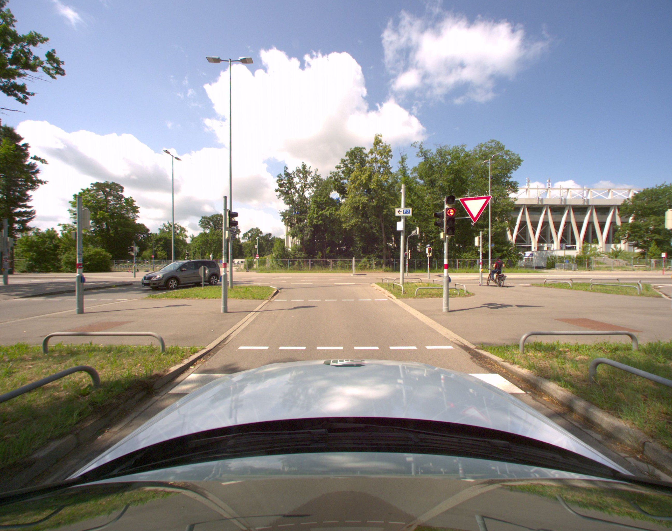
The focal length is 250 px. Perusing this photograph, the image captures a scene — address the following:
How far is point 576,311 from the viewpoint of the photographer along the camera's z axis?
7409mm

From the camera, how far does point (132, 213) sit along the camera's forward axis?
6649 centimetres

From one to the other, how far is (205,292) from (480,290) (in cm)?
1364

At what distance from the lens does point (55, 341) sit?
15.3 ft

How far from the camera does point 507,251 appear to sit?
4209cm

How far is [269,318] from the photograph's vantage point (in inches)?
274

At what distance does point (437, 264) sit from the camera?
41.6m

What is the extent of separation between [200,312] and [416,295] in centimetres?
826

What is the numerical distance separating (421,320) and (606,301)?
8088mm

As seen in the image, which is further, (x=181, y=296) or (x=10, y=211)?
(x=10, y=211)

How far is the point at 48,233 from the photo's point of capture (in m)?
39.6

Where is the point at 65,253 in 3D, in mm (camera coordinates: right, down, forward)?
(-44117, -1636, 40248)

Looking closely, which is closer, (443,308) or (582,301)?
(443,308)

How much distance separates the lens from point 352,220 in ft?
125

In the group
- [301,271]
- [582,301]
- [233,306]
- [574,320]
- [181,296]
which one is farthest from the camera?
[301,271]

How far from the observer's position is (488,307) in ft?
26.6

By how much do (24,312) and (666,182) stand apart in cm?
10400

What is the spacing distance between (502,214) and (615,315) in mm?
43122

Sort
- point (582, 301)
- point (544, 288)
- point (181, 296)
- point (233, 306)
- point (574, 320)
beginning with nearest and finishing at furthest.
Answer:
point (574, 320) → point (233, 306) → point (582, 301) → point (181, 296) → point (544, 288)

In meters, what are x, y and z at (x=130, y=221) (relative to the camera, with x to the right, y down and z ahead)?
(-58.71, -11.83, 70.18)

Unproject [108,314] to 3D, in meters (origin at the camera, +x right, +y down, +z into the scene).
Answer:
(-6.75, 1.46, 7.31)

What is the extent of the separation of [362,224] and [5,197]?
58.1 metres
